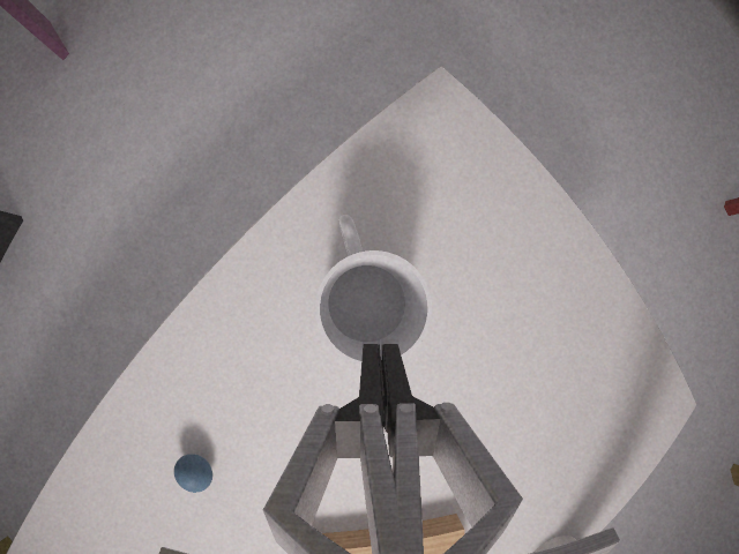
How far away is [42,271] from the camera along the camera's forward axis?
3.462 feet

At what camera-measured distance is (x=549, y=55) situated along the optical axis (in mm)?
1221

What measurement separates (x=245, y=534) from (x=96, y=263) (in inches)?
48.77

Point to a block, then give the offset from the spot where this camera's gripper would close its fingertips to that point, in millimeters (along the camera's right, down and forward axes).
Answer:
(433,536), offset (63, 233, 130)

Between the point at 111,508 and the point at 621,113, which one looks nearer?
the point at 111,508

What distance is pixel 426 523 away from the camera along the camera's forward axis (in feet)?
1.062

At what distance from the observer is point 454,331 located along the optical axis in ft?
1.117

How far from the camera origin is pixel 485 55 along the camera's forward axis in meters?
1.199

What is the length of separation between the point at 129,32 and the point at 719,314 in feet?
11.042

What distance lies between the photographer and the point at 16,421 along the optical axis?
39.63 inches

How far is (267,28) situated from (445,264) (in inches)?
54.52

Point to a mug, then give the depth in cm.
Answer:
(371, 300), 33.3 cm

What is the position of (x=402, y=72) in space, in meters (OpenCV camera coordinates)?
(0.124, -0.775, 1.173)

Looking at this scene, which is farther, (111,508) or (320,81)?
(320,81)

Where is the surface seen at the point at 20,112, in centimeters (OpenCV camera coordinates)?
(-187.6, -88.4, 106.2)

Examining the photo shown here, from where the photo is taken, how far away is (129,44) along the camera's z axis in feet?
3.654

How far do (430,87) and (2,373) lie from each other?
211.7 cm

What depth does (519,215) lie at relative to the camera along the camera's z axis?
0.349 meters

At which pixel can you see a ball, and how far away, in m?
(193, 473), 0.282 m

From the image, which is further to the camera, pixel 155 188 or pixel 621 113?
pixel 621 113
